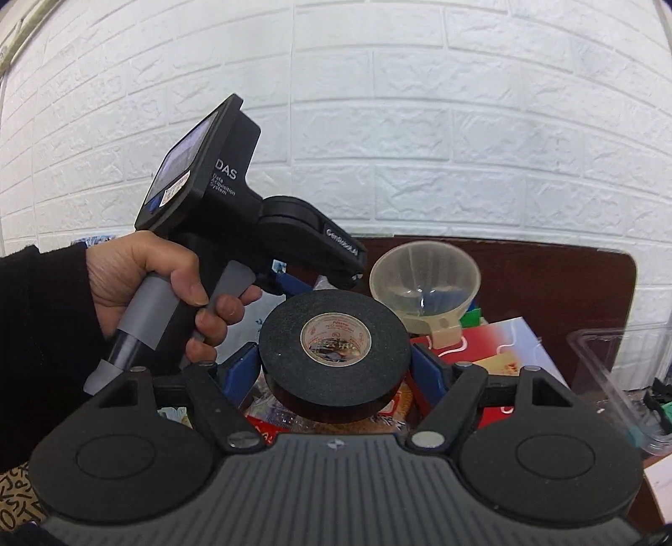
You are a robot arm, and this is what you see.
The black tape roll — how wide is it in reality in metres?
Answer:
0.062m
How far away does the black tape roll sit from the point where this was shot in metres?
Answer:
0.132m
